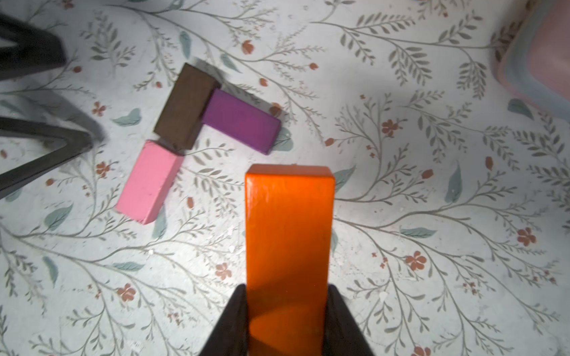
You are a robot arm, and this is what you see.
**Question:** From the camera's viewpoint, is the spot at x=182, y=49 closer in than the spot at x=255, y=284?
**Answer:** Nope

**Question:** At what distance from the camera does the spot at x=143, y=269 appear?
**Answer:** 204 mm

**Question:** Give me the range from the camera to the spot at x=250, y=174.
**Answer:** 73 mm

